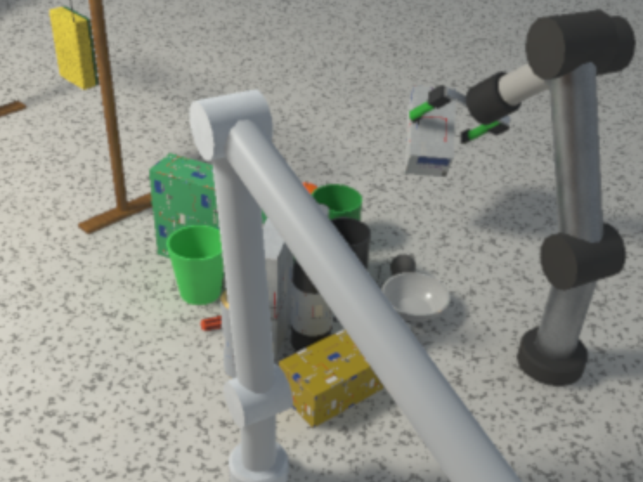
Is the surface at (548, 325) set back farther from the camera than the box seen at (430, 137)? Return a boolean.
Answer: false
Who's farther from the camera here, the surface at (324, 410) or the sponge seen at (75, 47)?
Answer: the sponge seen at (75, 47)
Estimate the true distance between the surface at (496, 70) and the sponge seen at (75, 47). A rough figure will do. Write numbers in words.
Answer: one hundred eight centimetres
From the camera, how far is the surface at (411, 224)? A rough figure will do. Write numbers in words.
Answer: one hundred forty-five centimetres
Tell me the distance between the camera and the surface at (70, 52). A rough figure will do. Write numbers in words.
Answer: one hundred thirty-three centimetres
Pick the farther one: the surface at (188, 264) or the surface at (496, 70).
Answer: the surface at (496, 70)
Depth of the surface at (604, 259) from the viewer? A rough figure will do. Write numbers in words.
Answer: one hundred three centimetres
